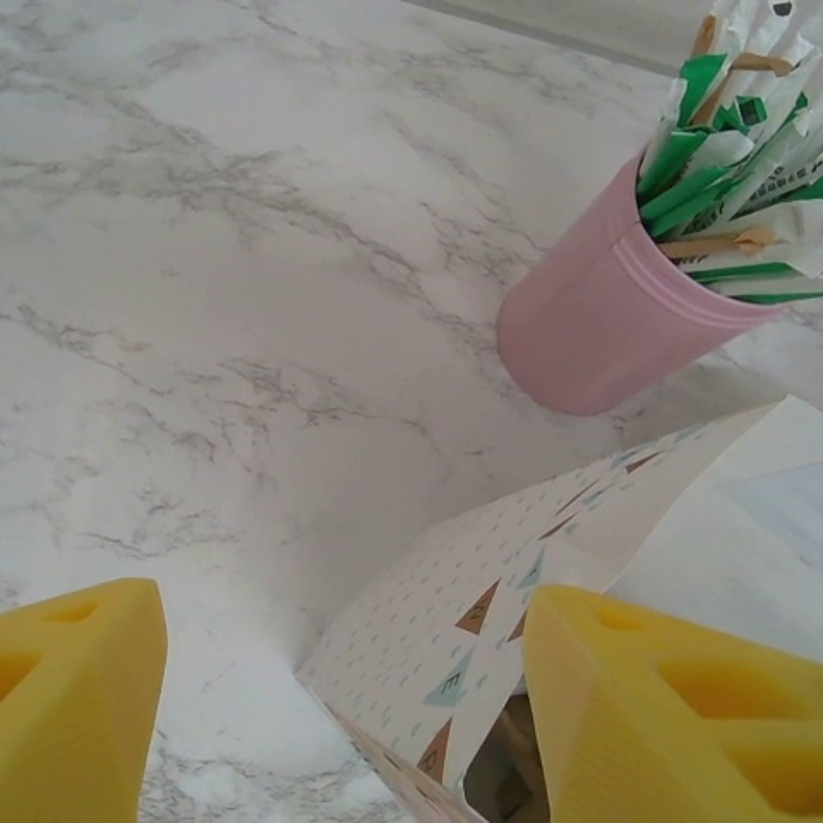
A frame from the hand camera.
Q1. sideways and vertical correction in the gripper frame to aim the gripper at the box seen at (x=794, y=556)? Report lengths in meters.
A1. 0.128m right, 0.057m down

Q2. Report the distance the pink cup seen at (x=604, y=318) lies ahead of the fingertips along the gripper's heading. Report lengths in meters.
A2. 0.259m

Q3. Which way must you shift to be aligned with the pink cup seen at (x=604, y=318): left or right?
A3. right

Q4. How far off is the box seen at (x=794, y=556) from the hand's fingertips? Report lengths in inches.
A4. 6.3in

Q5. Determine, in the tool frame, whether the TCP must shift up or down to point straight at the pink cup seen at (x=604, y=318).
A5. down

